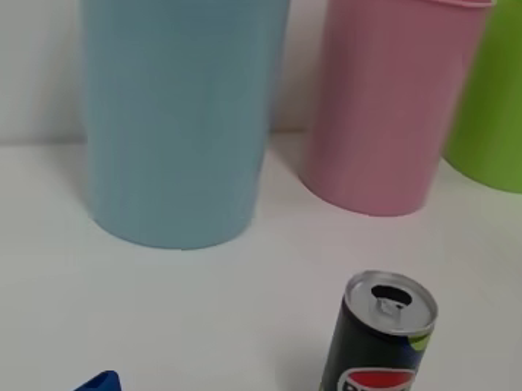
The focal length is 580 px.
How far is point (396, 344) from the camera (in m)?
0.298
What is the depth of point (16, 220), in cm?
48.2
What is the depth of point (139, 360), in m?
0.378
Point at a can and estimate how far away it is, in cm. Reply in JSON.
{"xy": [377, 365], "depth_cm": 30.5}
